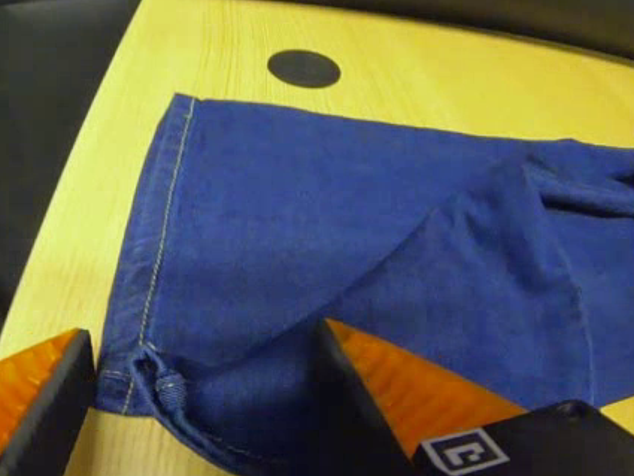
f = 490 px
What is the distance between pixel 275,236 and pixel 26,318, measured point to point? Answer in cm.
11.4
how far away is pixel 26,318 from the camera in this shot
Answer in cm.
16.3
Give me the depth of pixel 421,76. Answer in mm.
349
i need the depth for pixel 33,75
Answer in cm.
35.8
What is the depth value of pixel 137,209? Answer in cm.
20.9
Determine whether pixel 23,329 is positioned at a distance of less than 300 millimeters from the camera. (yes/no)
Yes
